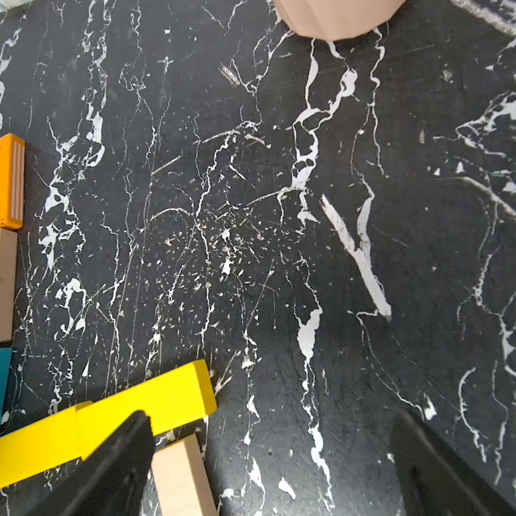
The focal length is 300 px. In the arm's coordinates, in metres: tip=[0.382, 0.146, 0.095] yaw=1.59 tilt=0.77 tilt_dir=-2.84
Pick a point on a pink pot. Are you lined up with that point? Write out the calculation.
Pink pot: at (338, 12)
Going straight down, the gripper lands at: (312, 388)
Offset right in the picture: about 0.028 m
Offset up in the picture: about 0.214 m
Picture right, in the arm's axes = (cos(yaw), sin(yaw)) = (cos(1.59), sin(1.59)) = (-0.019, 1.000)
Picture up, in the arm's axes = (-sin(yaw), cos(yaw)) = (-1.000, -0.019)
Move = offset right * picture right + offset up * picture up = 0.028 * (-0.019, 1.000) + 0.214 * (-1.000, -0.019) = (-0.215, 0.024) m
Goal = tip + move = (0.382, 0.146) + (-0.215, 0.024) = (0.167, 0.170) m
Distance to move = sqrt((-0.215)^2 + 0.024^2) = 0.216 m
Lined up (within 0.02 m)? 0.216 >= 0.02, so no
